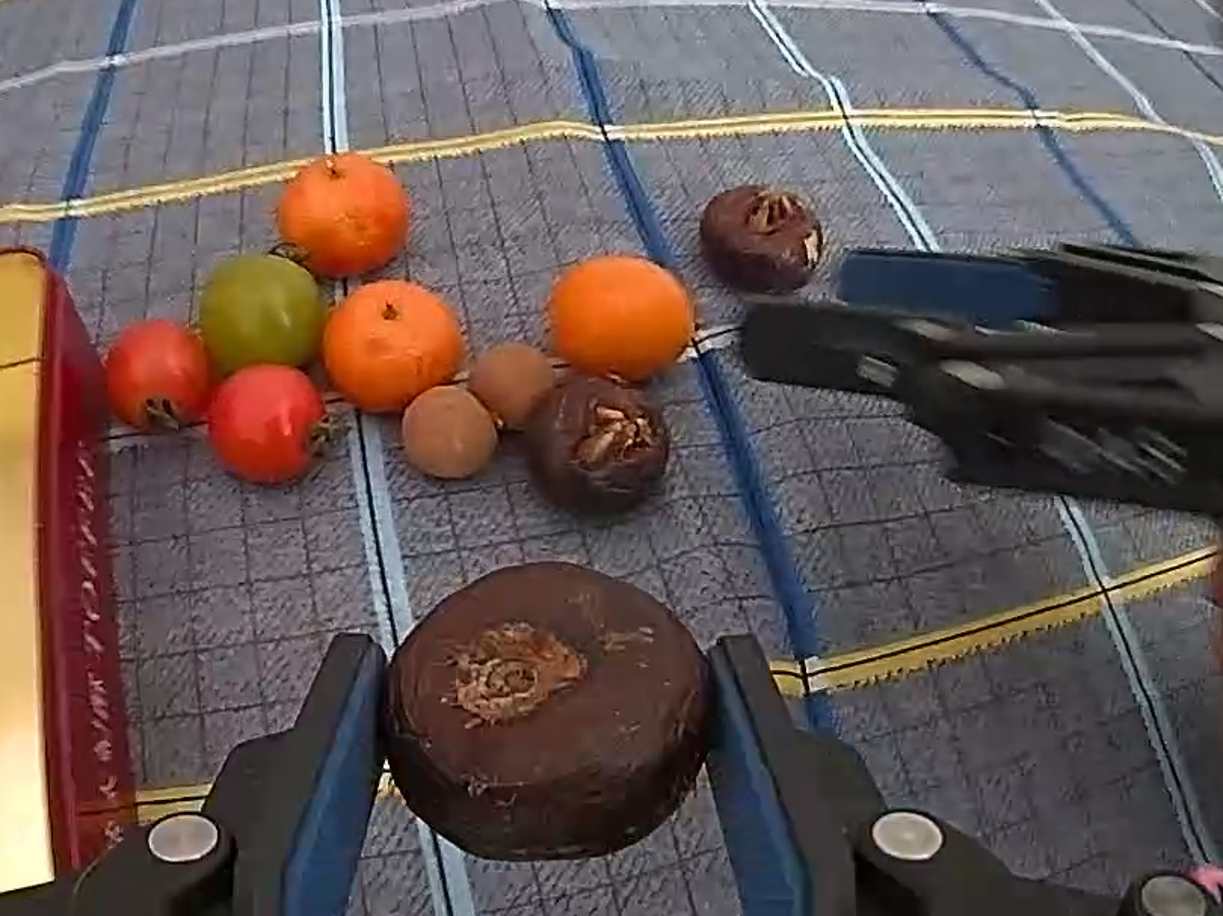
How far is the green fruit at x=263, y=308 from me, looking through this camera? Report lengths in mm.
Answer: 247
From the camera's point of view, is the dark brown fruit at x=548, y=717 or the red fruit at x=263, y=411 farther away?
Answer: red fruit
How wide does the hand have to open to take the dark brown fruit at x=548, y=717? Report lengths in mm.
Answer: 38
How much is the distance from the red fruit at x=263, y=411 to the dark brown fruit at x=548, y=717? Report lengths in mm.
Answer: 153
